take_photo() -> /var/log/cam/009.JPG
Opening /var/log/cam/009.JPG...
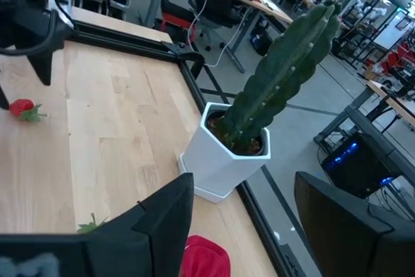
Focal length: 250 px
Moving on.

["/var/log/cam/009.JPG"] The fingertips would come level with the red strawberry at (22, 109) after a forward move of 281 mm.
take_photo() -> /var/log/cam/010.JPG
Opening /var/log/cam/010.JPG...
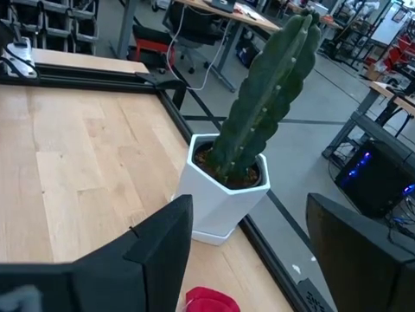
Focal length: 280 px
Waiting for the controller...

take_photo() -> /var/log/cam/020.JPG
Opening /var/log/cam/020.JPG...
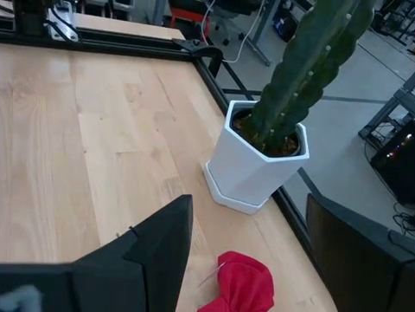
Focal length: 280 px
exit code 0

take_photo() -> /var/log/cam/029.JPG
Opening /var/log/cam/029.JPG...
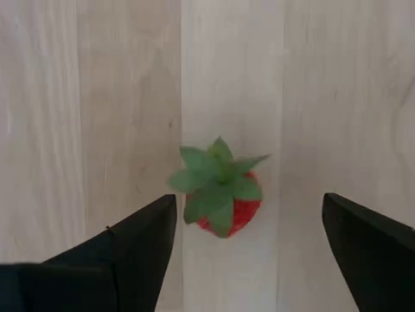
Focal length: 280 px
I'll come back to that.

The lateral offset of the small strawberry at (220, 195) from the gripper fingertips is 11 mm to the left.
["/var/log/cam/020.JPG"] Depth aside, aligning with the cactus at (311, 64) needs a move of 92 mm to the right and 43 mm up.
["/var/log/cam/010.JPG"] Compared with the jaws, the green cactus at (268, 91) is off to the right.
